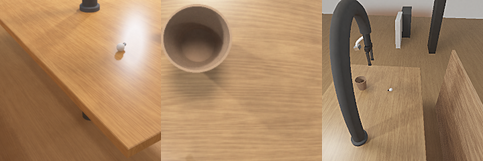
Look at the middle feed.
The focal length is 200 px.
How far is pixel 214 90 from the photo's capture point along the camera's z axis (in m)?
0.34

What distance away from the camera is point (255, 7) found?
1.118ft

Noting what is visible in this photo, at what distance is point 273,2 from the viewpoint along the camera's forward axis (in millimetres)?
346

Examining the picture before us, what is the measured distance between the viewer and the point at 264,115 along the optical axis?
1.168 ft

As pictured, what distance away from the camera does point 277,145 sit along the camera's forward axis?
36.5cm

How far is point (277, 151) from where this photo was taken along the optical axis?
0.37m

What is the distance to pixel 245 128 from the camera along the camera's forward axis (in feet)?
1.15
